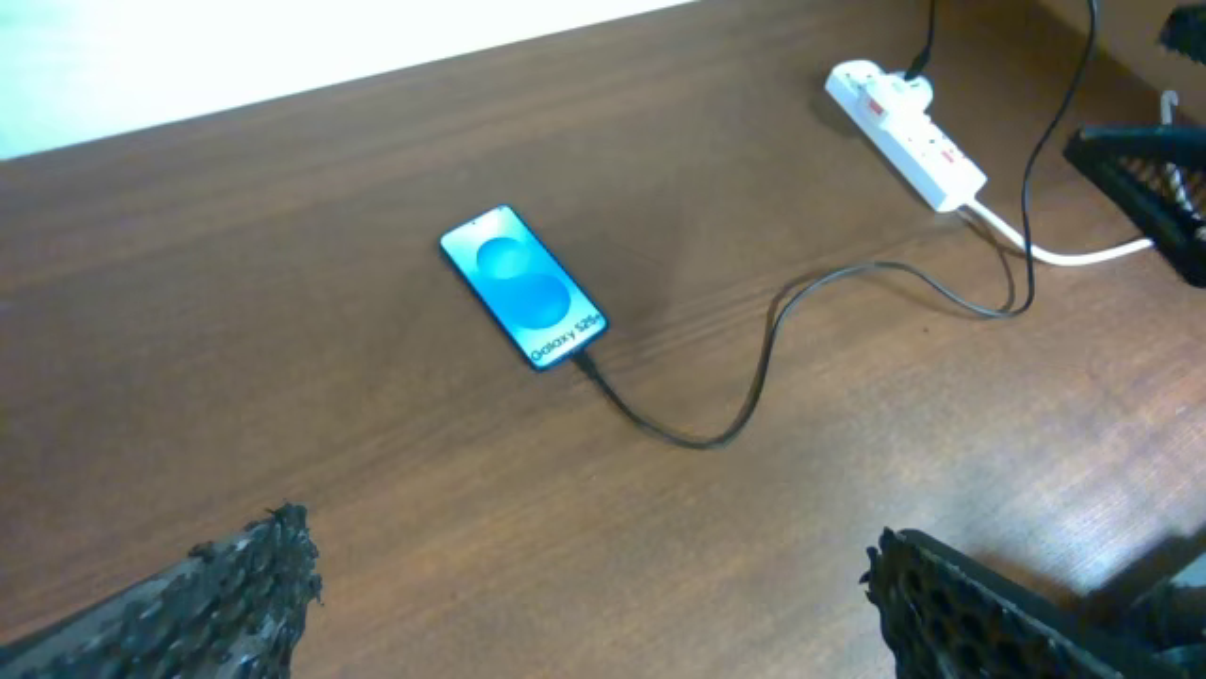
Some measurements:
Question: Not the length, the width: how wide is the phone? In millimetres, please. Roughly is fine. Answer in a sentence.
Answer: A gripper closing on the phone needs an opening of about 74 millimeters.

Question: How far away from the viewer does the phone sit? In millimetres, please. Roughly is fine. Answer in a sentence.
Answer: The phone is at a depth of 513 millimeters.

